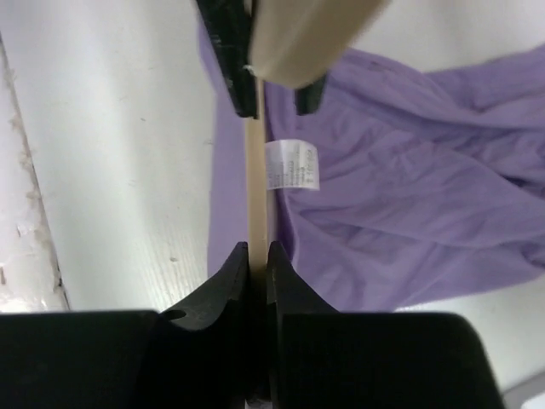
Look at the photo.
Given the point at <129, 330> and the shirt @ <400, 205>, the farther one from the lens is the shirt @ <400, 205>.
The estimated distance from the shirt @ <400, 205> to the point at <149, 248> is 25 cm.
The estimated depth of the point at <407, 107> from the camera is 30 cm.
